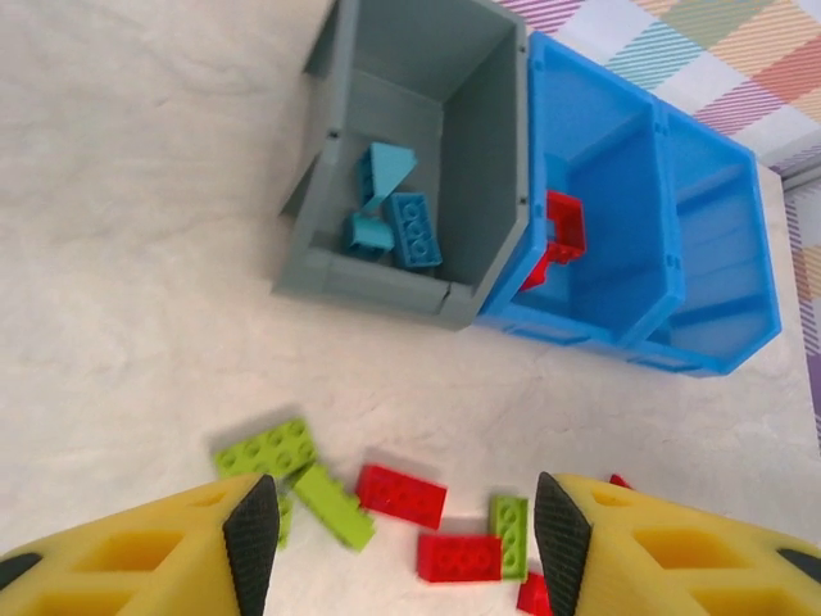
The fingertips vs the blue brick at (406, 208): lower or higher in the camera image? Lower.
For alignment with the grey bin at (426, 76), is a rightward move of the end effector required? Yep.
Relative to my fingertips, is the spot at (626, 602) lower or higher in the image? Lower.
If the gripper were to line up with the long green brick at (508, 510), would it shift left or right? Right.
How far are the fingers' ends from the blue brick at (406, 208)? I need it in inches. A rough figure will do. 14 inches.
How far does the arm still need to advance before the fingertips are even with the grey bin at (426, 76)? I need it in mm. 442 millimeters.
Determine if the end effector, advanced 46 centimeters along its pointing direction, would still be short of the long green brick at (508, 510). Nope.
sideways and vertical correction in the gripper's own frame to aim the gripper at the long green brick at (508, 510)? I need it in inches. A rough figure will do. Right by 3 inches; down by 10 inches.
